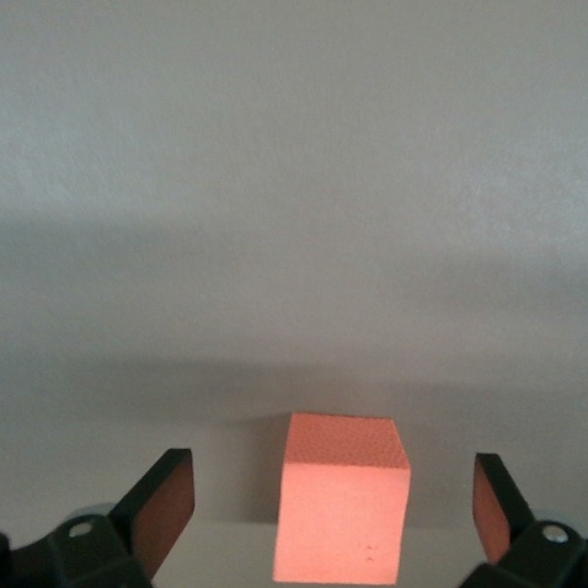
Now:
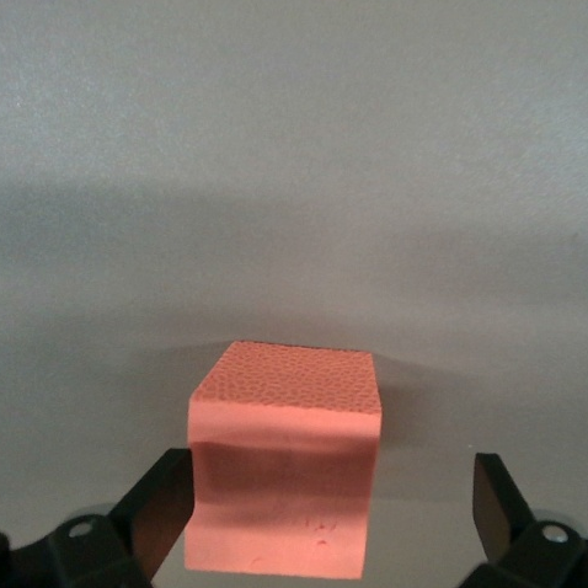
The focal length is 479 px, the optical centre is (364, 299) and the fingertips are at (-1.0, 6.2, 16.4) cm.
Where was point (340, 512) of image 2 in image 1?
[381, 536]
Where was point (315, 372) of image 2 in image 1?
[358, 437]
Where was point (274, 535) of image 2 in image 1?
[337, 555]
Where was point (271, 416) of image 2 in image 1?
[337, 472]
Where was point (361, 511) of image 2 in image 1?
[395, 535]
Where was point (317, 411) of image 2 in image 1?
[368, 468]
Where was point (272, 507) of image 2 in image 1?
[335, 535]
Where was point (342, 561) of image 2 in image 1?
[383, 572]
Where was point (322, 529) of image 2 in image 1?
[369, 549]
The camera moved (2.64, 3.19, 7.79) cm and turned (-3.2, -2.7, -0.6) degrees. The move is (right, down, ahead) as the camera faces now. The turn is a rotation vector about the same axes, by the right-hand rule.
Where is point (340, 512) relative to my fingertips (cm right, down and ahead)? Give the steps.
In image 1: (381, 536)
Lens distortion: small
With the camera's turn undone = (381, 536) rotated by (3.2, 2.7, 0.6) degrees = (401, 504)
Disparity in x = 401 - 340 = 61 px
Pixels from centre = 401 - 364 = 37 px
Depth = (focal length * move right - pixels from centre * move ahead) / disparity = (479 * 2.64 - 37 * 7.79) / 61 = (1264.56 - 288.23) / 61 = 976.33 / 61 = 16.0 cm
Right of the camera = (x - centre x) * depth / focal length = (340 - 364) * 16.0 / 479 = -0.8 cm
Down from the camera = (y - centre y) * depth / focal length = (512 - 299) * 16.0 / 479 = 7.1 cm
From the fingertips = (right, down, depth) - fingertips = (-0.8, 7.1, 16.0) - (-1.0, 6.2, 16.4) = (0.2, 0.9, -0.4) cm
Would the fingertips close on that exact spot? yes
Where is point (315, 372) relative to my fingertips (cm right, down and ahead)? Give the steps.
In image 1: (358, 437)
Lens distortion: small
With the camera's turn undone = (358, 437) rotated by (3.2, 2.7, 0.6) degrees = (379, 409)
Disparity in x = 379 - 315 = 64 px
Pixels from centre = 379 - 364 = 15 px
Depth = (focal length * move right - pixels from centre * move ahead) / disparity = (479 * 2.64 - 15 * 7.79) / 64 = (1264.56 - 116.85) / 64 = 1147.71 / 64 = 17.9 cm
Right of the camera = (x - centre x) * depth / focal length = (315 - 364) * 17.9 / 479 = -1.8 cm
Down from the camera = (y - centre y) * depth / focal length = (372 - 299) * 17.9 / 479 = 2.7 cm
From the fingertips = (right, down, depth) - fingertips = (-1.8, 2.7, 17.9) - (-1.0, 6.2, 16.4) = (-0.8, -3.5, 1.5) cm
Would the fingertips close on that exact spot? no
